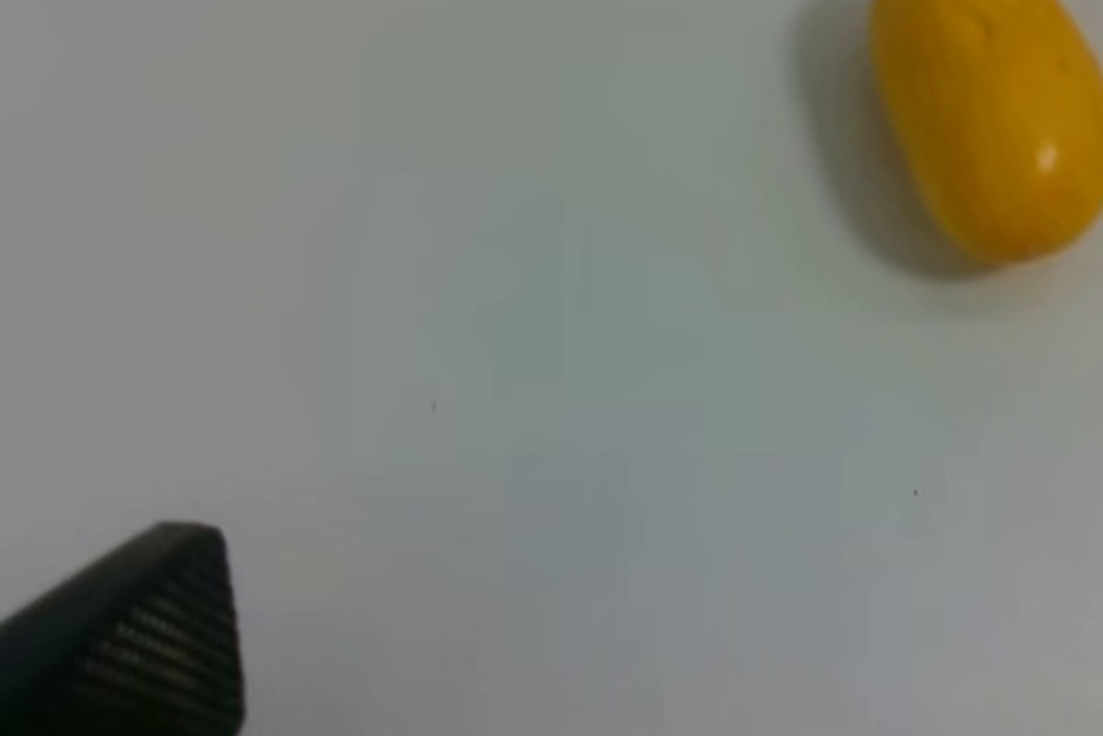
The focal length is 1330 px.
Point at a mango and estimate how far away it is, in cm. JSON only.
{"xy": [994, 88], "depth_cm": 35.9}
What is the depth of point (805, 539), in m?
0.354
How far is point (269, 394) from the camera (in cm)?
36.8
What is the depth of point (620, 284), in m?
0.389
